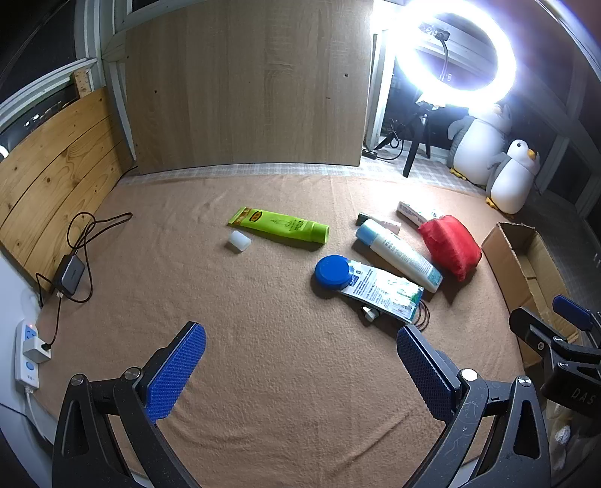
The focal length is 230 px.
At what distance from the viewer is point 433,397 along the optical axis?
0.213 ft

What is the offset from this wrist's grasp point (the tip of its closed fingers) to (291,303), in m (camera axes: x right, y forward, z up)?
(-0.013, 0.145, -0.023)

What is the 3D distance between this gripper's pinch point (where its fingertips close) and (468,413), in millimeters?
101

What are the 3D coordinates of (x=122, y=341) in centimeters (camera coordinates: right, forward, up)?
(-23.7, 22.3, -11.3)

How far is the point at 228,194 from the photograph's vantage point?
0.403 metres

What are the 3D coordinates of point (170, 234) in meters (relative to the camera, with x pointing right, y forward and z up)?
(-0.218, 0.338, 0.036)

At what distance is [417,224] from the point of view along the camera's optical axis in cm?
36.4

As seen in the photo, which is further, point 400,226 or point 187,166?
point 187,166

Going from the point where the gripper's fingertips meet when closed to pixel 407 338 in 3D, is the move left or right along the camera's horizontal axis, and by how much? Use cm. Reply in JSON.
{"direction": "right", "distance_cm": 5.0}

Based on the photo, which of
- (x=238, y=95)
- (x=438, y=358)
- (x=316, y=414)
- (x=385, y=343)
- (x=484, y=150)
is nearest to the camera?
(x=438, y=358)

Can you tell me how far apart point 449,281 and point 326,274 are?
19.7 centimetres

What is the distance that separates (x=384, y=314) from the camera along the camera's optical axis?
270 mm

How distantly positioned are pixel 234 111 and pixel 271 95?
0.271 feet

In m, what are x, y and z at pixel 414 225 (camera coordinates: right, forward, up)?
(0.199, 0.372, 0.054)

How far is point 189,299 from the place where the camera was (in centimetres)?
27.1

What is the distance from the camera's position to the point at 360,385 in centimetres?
21.6

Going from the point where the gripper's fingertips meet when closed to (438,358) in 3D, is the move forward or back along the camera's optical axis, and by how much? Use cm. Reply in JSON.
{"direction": "back", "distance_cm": 5.7}

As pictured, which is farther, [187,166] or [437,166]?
[437,166]

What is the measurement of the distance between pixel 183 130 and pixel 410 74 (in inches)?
20.80

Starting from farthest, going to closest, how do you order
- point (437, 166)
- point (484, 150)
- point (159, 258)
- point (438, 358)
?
1. point (437, 166)
2. point (484, 150)
3. point (159, 258)
4. point (438, 358)

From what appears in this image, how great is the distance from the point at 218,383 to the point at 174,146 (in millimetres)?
496

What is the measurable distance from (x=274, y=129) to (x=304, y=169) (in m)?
0.109

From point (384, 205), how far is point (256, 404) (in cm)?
37.2

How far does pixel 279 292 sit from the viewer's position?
28.5 cm

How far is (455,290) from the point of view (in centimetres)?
29.1

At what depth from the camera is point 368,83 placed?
0.360m

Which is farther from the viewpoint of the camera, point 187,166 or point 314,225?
point 187,166
